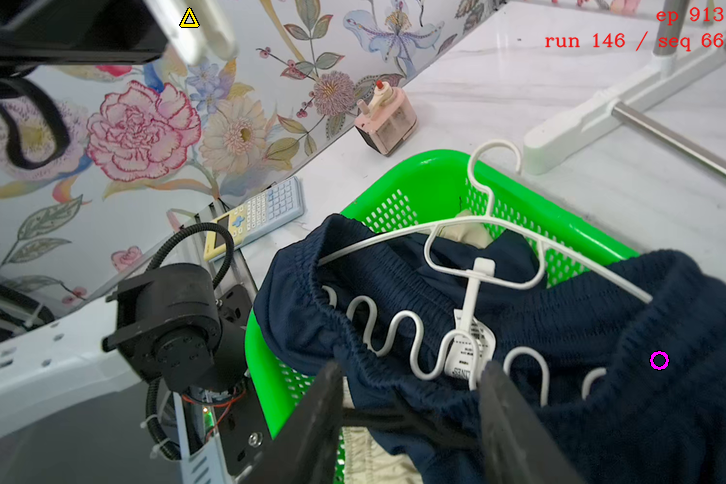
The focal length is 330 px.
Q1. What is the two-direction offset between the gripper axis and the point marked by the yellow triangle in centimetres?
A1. Left: 8.2 centimeters and up: 8.9 centimeters

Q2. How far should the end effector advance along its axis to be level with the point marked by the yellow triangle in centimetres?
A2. Approx. 7.0 centimeters

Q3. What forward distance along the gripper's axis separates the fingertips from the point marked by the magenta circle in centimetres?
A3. Approx. 4.2 centimeters

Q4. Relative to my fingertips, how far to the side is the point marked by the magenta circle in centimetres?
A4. Right: 11.6 centimeters

